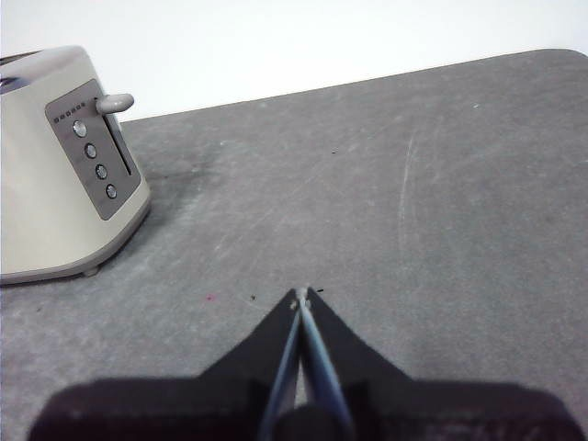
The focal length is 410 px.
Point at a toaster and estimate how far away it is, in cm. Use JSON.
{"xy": [76, 197], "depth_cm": 35.2}
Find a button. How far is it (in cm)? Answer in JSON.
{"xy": [80, 129], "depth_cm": 35.7}
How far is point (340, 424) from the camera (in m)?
0.075
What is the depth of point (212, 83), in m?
0.754
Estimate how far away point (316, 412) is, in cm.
7.9
